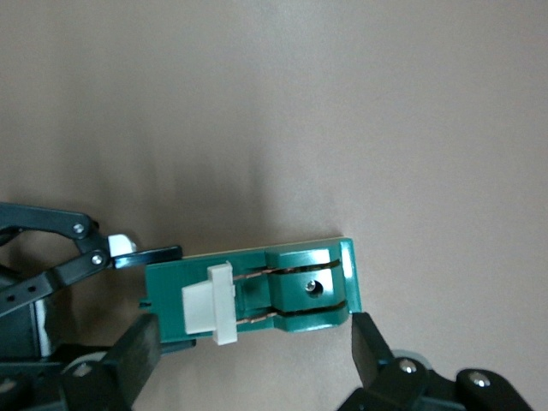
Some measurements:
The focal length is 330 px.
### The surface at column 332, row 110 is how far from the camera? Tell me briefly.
Somewhere near 219 mm.

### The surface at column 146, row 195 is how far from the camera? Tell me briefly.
Somewhere near 209 mm.

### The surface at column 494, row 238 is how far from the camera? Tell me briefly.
Somewhere near 220 mm.

